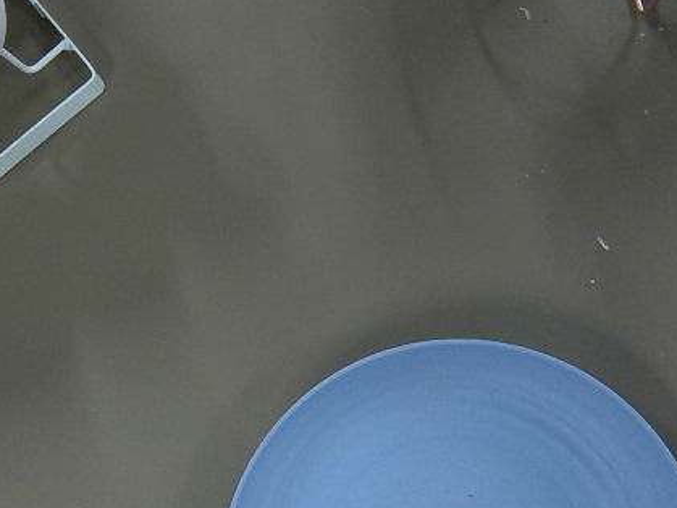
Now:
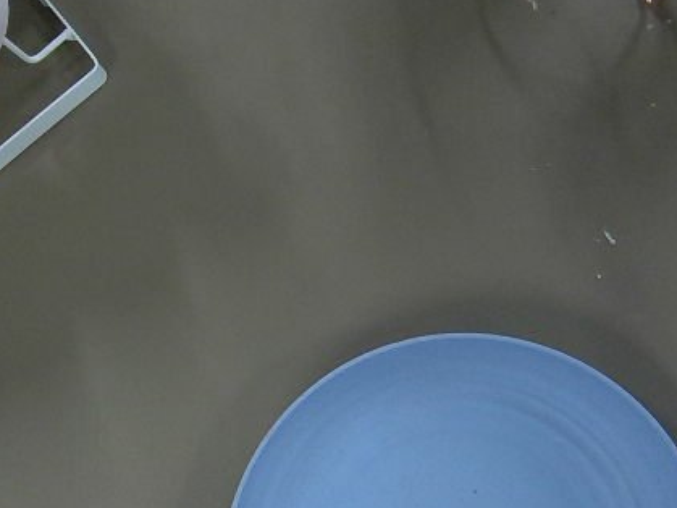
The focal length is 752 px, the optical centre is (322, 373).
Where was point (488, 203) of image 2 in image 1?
[483, 209]
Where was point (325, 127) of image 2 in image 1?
[321, 135]
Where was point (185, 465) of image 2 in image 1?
[182, 470]
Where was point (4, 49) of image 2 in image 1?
[2, 59]
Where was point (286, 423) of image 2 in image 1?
[283, 428]
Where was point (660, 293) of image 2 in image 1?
[653, 298]
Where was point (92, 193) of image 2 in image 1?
[90, 201]
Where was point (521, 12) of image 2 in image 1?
[514, 20]
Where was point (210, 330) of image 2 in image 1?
[208, 337]
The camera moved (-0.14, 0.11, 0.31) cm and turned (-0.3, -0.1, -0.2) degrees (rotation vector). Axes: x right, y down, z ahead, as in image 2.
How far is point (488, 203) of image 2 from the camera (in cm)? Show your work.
Same point in image 1: (483, 209)
Lens distortion: small
With the camera's turn undone = (483, 209) rotated by (0.3, 0.1, 0.2) degrees = (485, 205)
Parallax in x = 485 - 488 = -3 px, too small to triangulate
Depth ≈ 38.4 cm
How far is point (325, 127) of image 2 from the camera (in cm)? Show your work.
Same point in image 1: (321, 135)
Lens distortion: small
With the camera's turn undone = (321, 135) rotated by (0.3, 0.1, 0.2) degrees = (323, 131)
Parallax in y = 131 - 127 = 4 px, too small to triangulate
Depth ≈ 39.3 cm
